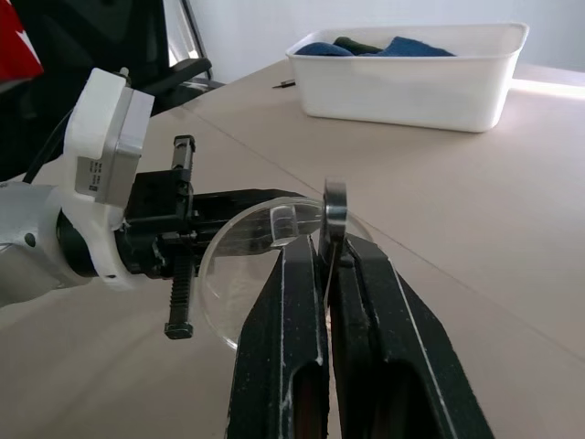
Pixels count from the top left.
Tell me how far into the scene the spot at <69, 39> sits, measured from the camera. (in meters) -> approximately 0.949 m
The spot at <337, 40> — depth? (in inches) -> approximately 18.8 in
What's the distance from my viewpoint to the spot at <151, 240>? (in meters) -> approximately 0.184 m
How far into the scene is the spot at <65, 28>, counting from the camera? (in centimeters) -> approximately 93.7 cm
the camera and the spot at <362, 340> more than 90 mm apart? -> no
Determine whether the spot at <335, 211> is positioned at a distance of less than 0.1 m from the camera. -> yes
